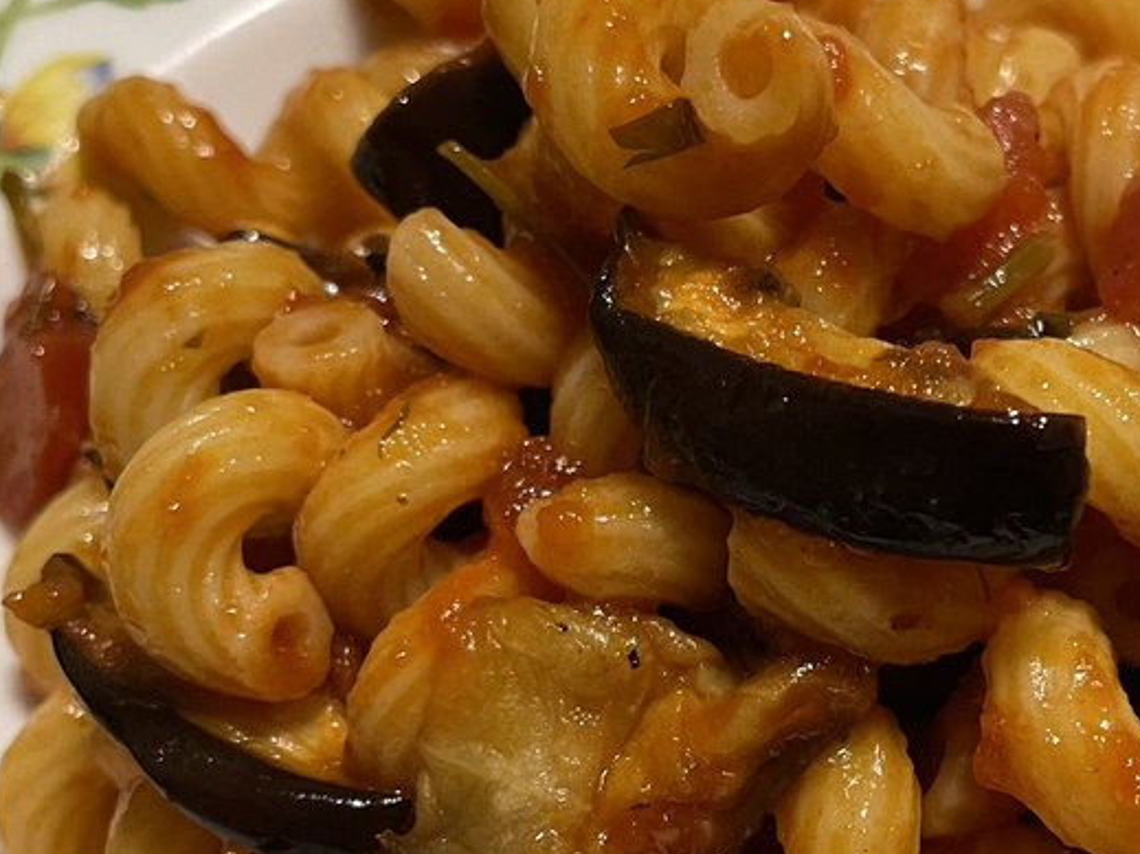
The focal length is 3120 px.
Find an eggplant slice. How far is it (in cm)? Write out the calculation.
Location: (831, 416)
Edge pixels: (594, 310), (1073, 525)
Size in pixels = √((1073 - 594)² + (525 - 310)²) = 525 px
Actual size ≈ 3.6 cm
Distance = focal length × actual size / size in pixels = 3120 × 3.6 / 525 = 21.4 cm
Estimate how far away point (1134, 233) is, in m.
0.24
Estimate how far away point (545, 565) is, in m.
0.23
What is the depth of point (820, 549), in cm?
22.1
